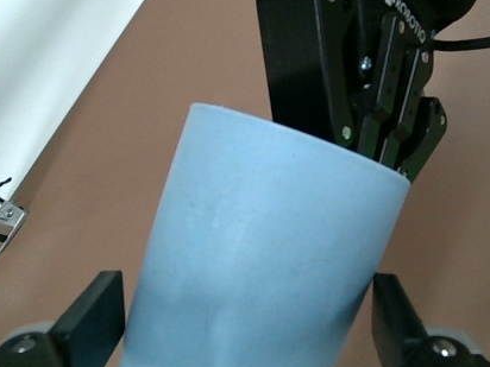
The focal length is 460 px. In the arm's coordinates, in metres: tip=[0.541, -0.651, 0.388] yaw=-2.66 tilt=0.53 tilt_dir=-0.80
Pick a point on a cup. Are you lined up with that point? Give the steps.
Cup: at (247, 257)
Spot straight below the gripper: (245, 303)
Error right in the picture: about 0.012 m
Error up in the picture: about 0.010 m
Picture right, in the arm's axes = (cos(yaw), sin(yaw)) = (cos(-2.66), sin(-2.66)) = (-0.886, -0.463)
Picture up, in the arm's axes = (-sin(yaw), cos(yaw)) = (0.463, -0.886)
Move = error right * picture right + error up * picture up = 0.012 * (-0.886, -0.463) + 0.010 * (0.463, -0.886) = (-0.006, -0.014) m
Target = tip + move = (0.541, -0.651) + (-0.006, -0.014) = (0.535, -0.665) m
Distance to move = sqrt((-0.006)^2 + (-0.014)^2) = 0.015 m
Lined up (within 0.02 m)? 0.015 < 0.02, so yes
